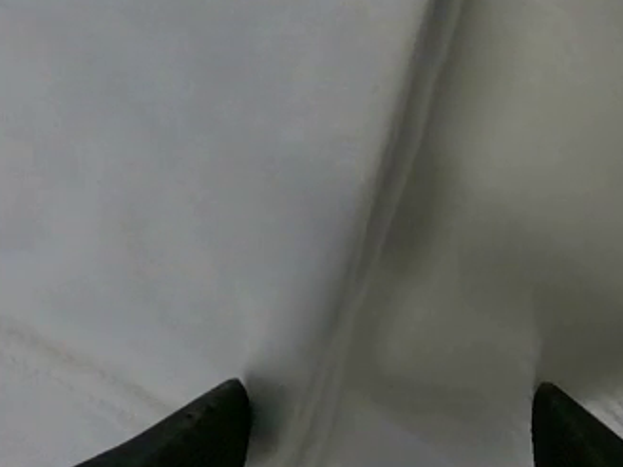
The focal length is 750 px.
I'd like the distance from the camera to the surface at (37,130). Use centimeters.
Around 16.1 centimeters
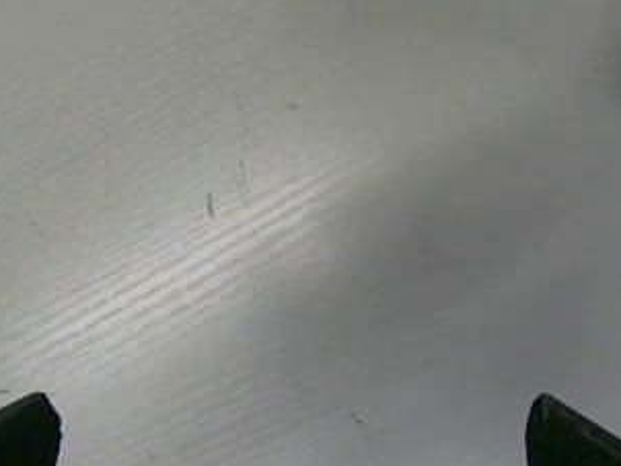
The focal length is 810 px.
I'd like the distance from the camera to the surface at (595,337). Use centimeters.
Around 31.0 centimeters
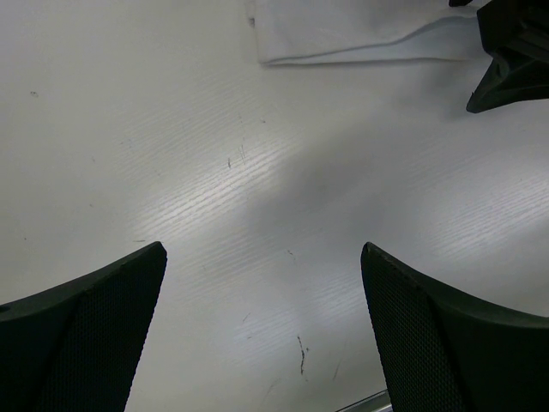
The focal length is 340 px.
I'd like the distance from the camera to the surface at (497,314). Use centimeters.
Around 7.2 centimeters
